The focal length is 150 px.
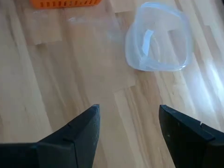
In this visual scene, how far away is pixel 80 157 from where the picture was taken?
0.066 m

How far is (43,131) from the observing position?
0.581 feet

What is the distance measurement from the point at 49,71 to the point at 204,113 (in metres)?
0.257

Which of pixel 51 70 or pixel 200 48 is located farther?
pixel 200 48

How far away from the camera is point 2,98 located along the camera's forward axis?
171mm

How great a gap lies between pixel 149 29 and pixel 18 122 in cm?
23.5

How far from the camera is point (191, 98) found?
25.5cm

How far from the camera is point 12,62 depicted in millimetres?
181

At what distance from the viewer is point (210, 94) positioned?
0.272 m

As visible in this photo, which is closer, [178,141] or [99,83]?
[178,141]

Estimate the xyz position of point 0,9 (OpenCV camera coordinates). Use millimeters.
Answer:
(-137, -92, 189)

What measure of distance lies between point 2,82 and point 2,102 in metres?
0.023

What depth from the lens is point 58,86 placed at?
7.56 inches

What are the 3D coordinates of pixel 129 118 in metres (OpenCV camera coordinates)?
(0.024, 0.048, 0.213)

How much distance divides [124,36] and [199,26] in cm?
17.6

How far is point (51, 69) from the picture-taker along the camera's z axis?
19.3 cm

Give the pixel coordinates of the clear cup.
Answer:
(157, 37)

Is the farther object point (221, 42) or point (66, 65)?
point (221, 42)
